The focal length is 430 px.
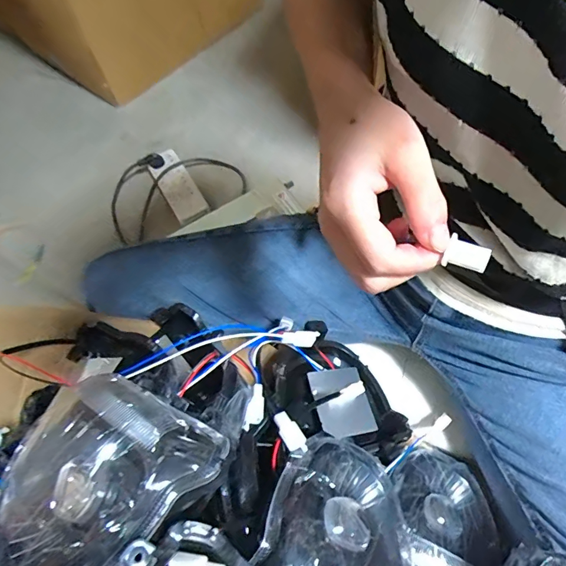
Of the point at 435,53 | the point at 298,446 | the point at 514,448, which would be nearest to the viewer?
the point at 435,53

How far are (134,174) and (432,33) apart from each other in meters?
0.99

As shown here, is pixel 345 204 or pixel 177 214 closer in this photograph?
pixel 345 204

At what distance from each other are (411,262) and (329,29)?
0.586 feet

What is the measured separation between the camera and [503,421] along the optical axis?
0.38m

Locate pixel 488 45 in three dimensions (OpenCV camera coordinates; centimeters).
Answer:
(9.8, -11.2, 20.3)

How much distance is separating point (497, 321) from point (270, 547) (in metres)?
0.25

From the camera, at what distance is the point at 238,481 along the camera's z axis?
0.31 meters

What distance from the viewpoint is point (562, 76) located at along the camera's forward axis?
7.06 inches

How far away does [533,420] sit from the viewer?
36.1cm

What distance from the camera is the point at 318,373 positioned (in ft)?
1.43

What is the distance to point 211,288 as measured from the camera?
0.47m

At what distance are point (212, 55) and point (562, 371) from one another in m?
1.32

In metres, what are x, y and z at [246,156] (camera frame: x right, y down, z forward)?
(-0.089, -0.318, 1.118)

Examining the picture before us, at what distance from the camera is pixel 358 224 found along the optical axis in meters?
0.20

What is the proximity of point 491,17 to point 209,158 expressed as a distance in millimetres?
964

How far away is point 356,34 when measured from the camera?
0.912 ft

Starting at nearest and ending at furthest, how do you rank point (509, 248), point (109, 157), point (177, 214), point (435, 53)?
1. point (435, 53)
2. point (509, 248)
3. point (177, 214)
4. point (109, 157)

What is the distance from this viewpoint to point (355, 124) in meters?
0.21

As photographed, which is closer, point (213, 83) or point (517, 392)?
point (517, 392)

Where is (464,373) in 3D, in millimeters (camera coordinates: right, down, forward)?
(184, 92, 411)

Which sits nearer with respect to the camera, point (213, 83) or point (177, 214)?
point (177, 214)

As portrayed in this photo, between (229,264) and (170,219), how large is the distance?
644 millimetres
